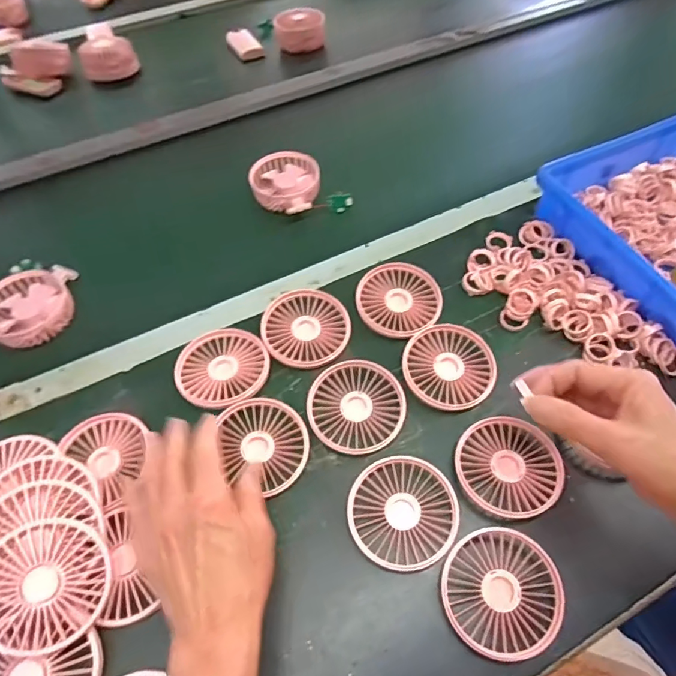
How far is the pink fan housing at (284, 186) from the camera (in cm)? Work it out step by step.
Endpoints: (247, 181), (320, 181)
Physical span ≈ 9.5 cm
Apparent span = 320 − 247 = 73 px
Focal length ≈ 480 px
Distance from the camera = focal length × physical span / apparent span = 480 × 9.5 / 73 = 62.5 cm
